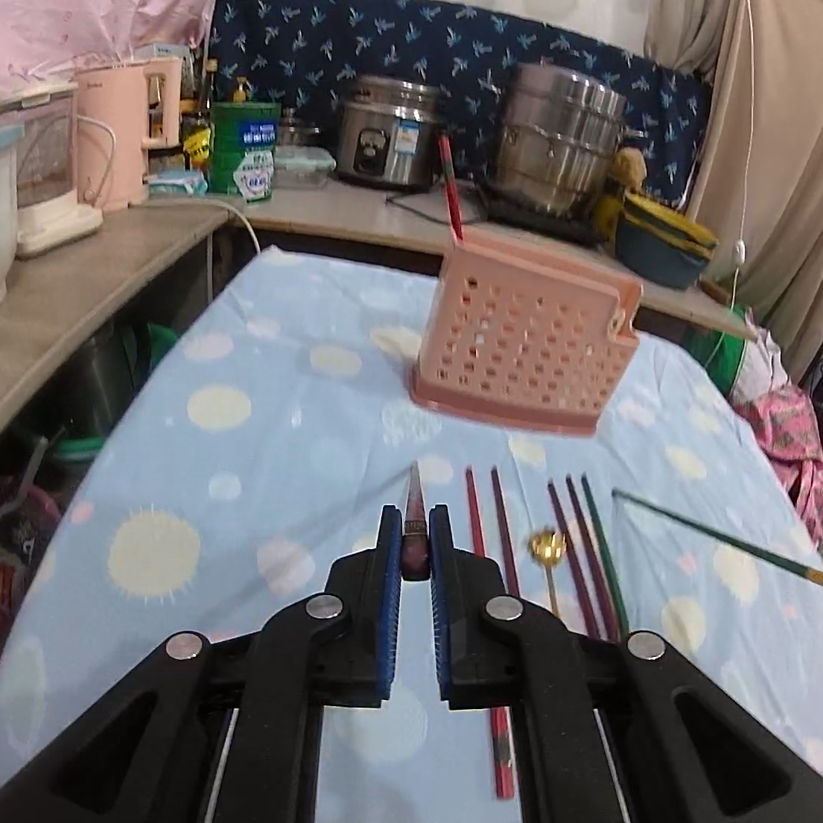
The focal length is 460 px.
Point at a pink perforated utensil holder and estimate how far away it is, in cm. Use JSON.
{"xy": [531, 340], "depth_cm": 35.5}
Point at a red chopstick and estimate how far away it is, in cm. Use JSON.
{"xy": [497, 716], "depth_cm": 20.0}
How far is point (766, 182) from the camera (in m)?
0.92
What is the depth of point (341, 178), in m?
0.97
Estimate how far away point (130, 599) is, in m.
0.20
